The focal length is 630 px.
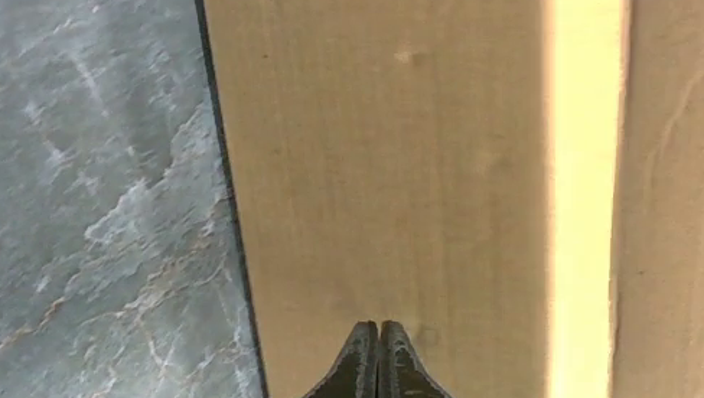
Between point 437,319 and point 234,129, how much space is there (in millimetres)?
73

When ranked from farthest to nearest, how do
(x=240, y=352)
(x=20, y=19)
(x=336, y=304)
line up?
1. (x=240, y=352)
2. (x=336, y=304)
3. (x=20, y=19)

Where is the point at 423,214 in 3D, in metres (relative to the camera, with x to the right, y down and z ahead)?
(0.016, 0.004, 0.140)

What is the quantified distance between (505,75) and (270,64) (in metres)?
0.060

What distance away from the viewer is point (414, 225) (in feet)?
0.466

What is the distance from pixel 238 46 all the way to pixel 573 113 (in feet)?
0.271

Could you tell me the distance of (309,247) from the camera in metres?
0.164

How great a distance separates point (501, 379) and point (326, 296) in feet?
0.167

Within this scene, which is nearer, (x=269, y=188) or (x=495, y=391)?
(x=495, y=391)

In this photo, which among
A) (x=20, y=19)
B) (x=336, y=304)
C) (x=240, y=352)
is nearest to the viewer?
(x=20, y=19)

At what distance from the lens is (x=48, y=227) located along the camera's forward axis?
137mm

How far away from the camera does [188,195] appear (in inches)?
6.61

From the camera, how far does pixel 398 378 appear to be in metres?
0.101

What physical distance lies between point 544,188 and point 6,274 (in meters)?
0.112

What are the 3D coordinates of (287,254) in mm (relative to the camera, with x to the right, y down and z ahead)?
(-17, 15, 170)

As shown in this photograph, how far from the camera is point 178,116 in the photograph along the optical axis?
16.4cm

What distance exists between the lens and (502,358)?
0.452 ft

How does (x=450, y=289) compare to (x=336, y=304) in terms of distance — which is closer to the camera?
(x=450, y=289)

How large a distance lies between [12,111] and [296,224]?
0.223 feet

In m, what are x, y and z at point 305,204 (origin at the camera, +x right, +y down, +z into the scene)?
(-0.012, 0.002, 0.161)

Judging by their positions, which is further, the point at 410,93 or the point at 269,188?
the point at 269,188

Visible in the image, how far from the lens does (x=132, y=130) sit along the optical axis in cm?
15.3

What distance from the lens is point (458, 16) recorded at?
123 millimetres
